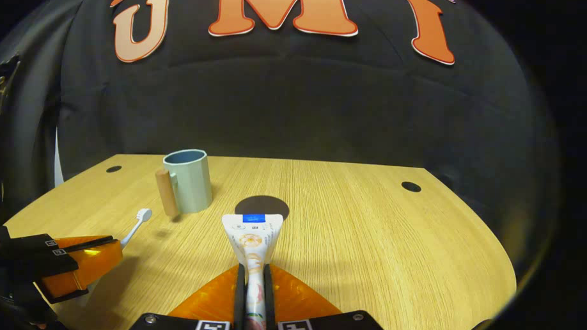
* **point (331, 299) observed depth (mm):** 186
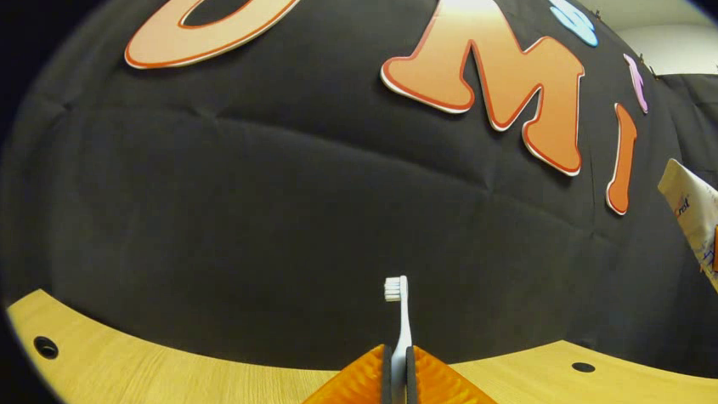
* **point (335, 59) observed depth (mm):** 272
